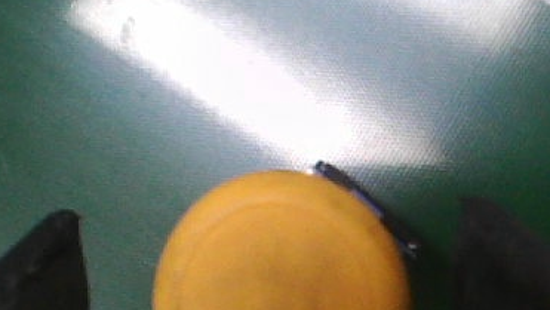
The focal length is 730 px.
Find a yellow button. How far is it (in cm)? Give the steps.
Position in the image: (283, 292)
Edge pixels: (153, 302), (409, 302)
Span in the image = 409 - 153 = 256 px
True span ≈ 4.2 cm
Depth = focal length * true span / span in the image = 730 * 4.2 / 256 = 12.0 cm
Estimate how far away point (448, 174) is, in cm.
17.7
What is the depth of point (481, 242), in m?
0.100
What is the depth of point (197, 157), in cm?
18.8
